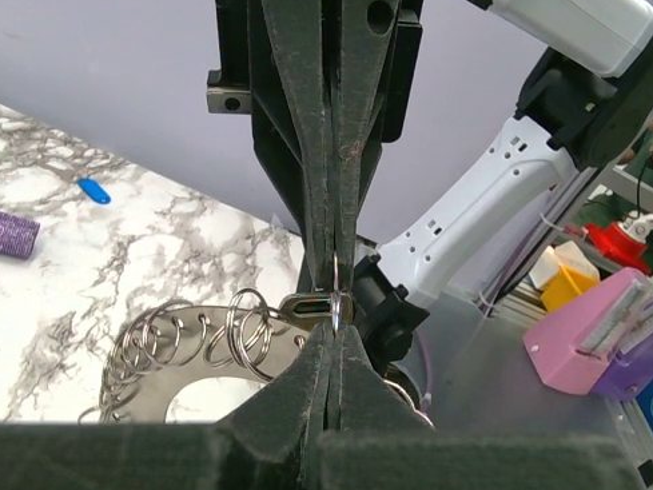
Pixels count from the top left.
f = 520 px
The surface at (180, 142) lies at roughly 78.2 centimetres from the camera.
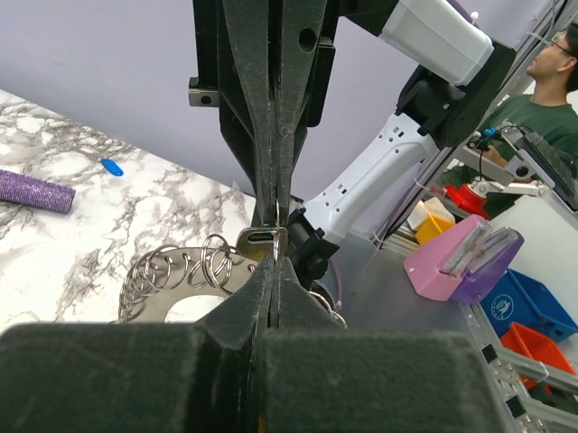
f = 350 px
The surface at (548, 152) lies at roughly 61.8 centimetres from the camera.
